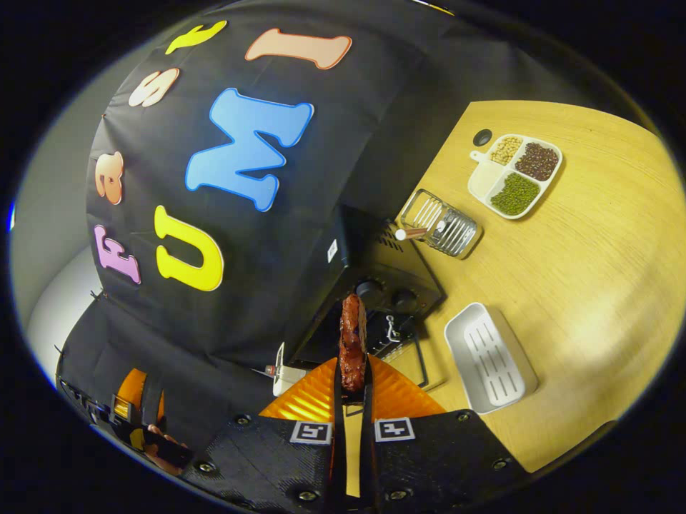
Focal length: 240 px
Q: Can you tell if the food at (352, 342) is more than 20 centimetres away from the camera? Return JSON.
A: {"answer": false}
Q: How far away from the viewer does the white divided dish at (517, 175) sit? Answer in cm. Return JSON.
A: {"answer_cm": 26.5}
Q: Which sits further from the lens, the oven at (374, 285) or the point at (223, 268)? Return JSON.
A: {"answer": "point at (223, 268)"}
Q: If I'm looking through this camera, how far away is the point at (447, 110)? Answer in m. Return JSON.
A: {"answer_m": 0.436}
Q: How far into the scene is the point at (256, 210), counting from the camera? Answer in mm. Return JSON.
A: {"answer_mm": 581}
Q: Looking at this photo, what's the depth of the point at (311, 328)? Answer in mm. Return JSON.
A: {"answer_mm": 379}
